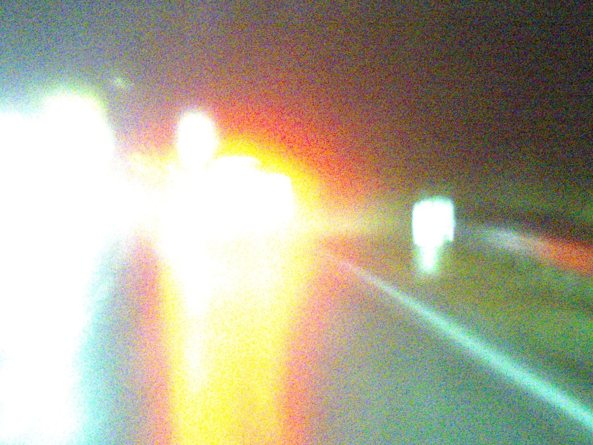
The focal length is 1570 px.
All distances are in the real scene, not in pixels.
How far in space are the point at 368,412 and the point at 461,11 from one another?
38.8m

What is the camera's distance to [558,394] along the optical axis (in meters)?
11.2

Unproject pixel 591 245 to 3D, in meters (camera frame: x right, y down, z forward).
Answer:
(5.11, 0.39, 27.29)

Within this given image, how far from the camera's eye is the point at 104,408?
10293 mm

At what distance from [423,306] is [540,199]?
20828 millimetres

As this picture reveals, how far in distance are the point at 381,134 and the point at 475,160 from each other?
9.88 metres

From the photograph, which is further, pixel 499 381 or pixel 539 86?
pixel 539 86

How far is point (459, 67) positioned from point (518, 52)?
171 centimetres

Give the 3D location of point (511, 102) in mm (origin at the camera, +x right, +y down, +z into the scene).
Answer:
(5704, -3157, 41634)

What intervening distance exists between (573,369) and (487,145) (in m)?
31.5

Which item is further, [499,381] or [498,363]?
[498,363]

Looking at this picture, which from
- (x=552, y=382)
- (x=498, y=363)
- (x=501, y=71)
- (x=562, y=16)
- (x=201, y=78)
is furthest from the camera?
(x=201, y=78)

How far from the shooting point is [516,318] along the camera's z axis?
1635 cm

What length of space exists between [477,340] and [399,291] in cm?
669

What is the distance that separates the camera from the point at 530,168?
40181 mm

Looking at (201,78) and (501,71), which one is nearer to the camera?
(501,71)

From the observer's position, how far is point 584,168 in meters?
36.7

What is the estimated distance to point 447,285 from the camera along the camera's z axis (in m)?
21.2

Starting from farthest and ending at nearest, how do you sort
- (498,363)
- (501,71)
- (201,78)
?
(201,78) → (501,71) → (498,363)

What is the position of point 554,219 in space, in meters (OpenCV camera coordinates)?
(5.67, -0.06, 34.61)

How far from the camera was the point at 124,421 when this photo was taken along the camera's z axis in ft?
32.1

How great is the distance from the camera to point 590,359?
1404 cm
